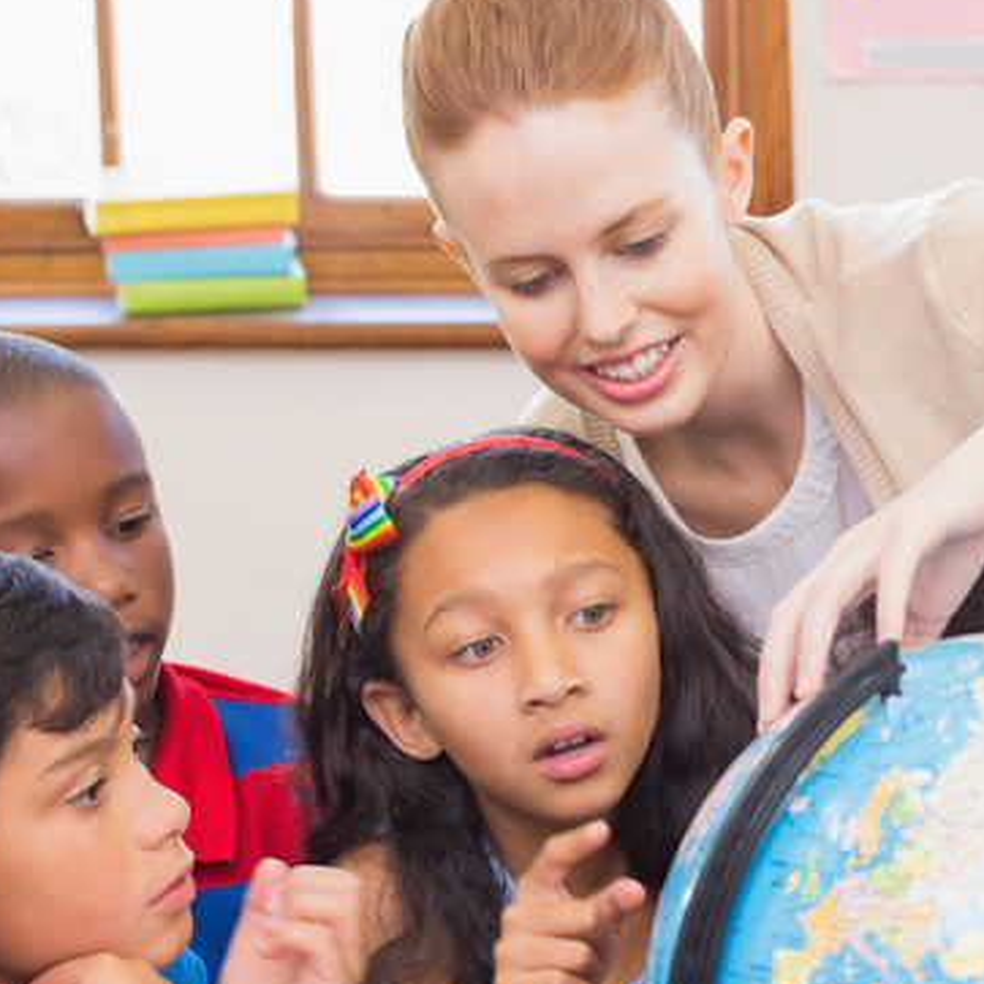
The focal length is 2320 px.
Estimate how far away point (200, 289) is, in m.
3.79
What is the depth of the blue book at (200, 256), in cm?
380.5
